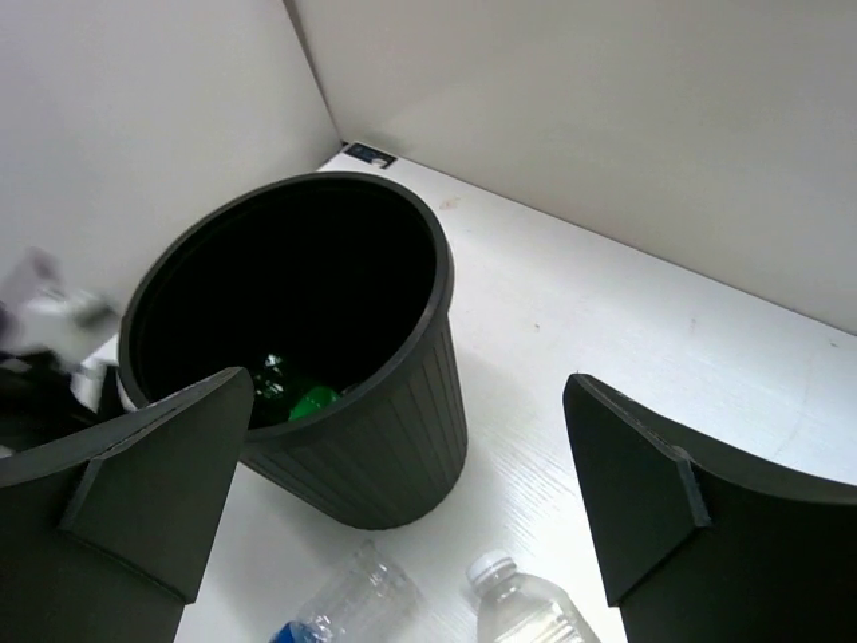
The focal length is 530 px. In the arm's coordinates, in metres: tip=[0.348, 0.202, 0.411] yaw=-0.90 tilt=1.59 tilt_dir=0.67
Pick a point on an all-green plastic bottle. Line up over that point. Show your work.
All-green plastic bottle: at (301, 399)
Where the gripper would land: (514, 641)
Error right in the image ≈ -0.178 m
Error up in the image ≈ 0.192 m
Image right, in the arm's axes = (cos(yaw), sin(yaw)) = (cos(-0.90), sin(-0.90)) = (0.622, -0.783)
Image up, in the arm's axes = (-sin(yaw), cos(yaw)) = (0.783, 0.622)
Move = error right * image right + error up * image up = -0.178 * (0.622, -0.783) + 0.192 * (0.783, 0.622) = (0.040, 0.259) m
New position = tip + move = (0.348, 0.202) + (0.040, 0.259) = (0.388, 0.461) m
Distance to move = sqrt(0.040^2 + 0.259^2) = 0.262 m
Already lined up (within 0.02 m)? 0.262 >= 0.02, so no
